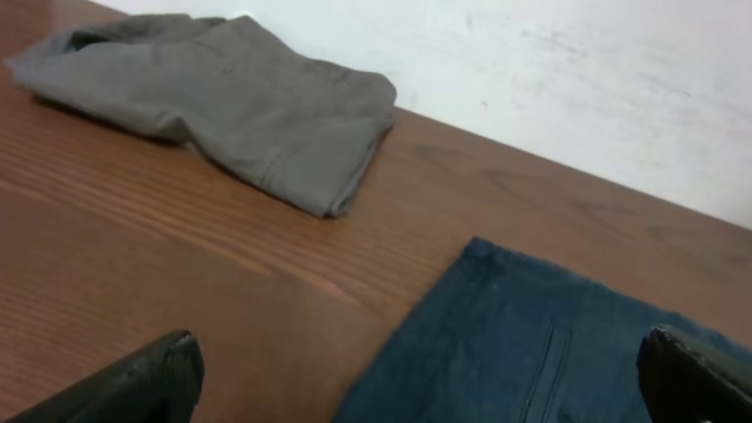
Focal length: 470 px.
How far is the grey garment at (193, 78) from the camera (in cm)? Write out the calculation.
True size: about 30.9 cm
Edge pixels: (77, 29), (373, 155)
Size in the image = sqrt((373 - 77)^2 + (155 - 29)^2) = 322 px
Depth = focal length * true size / size in the image = 470 * 30.9 / 322 = 45.1 cm
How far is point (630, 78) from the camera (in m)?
0.552
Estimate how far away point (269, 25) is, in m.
0.581
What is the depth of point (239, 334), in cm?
27.2
